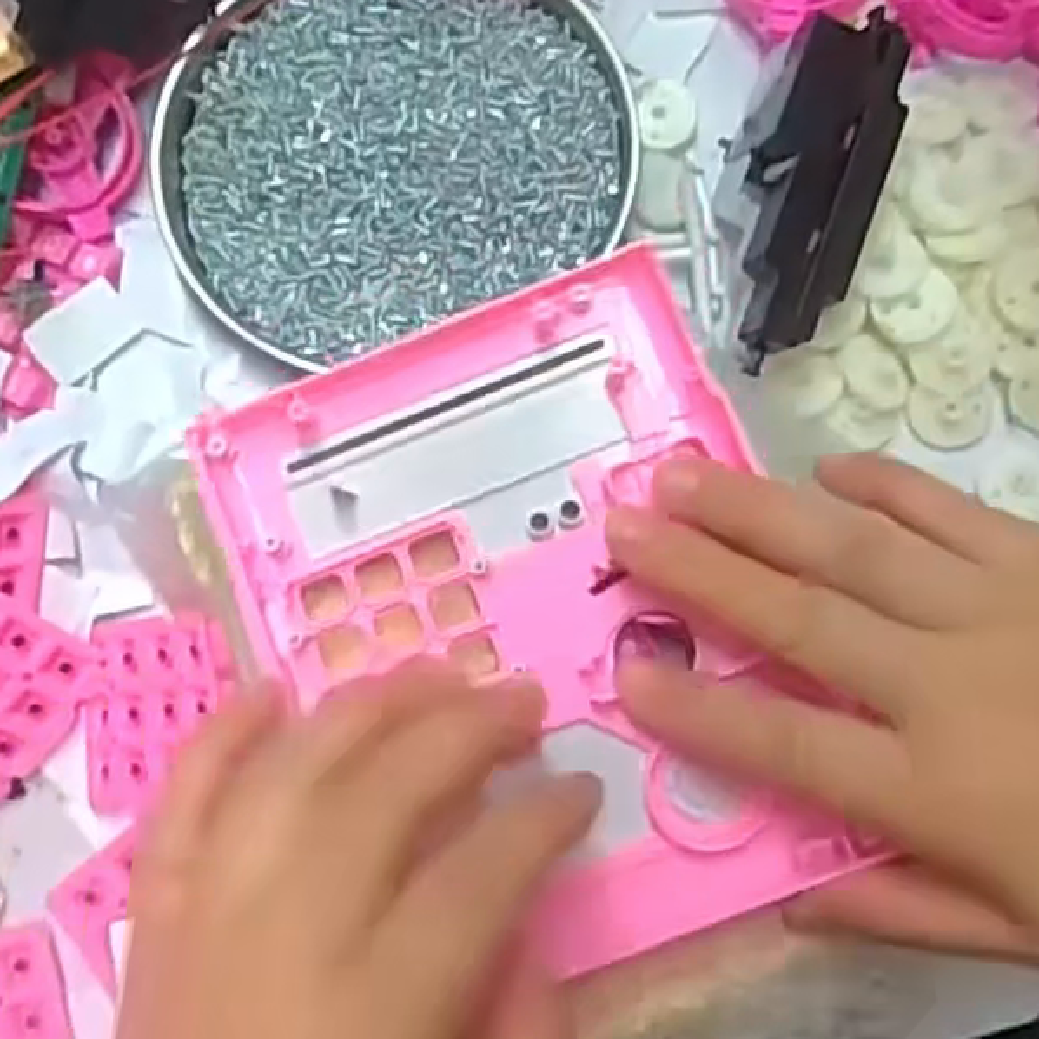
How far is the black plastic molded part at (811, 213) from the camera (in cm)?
34.2
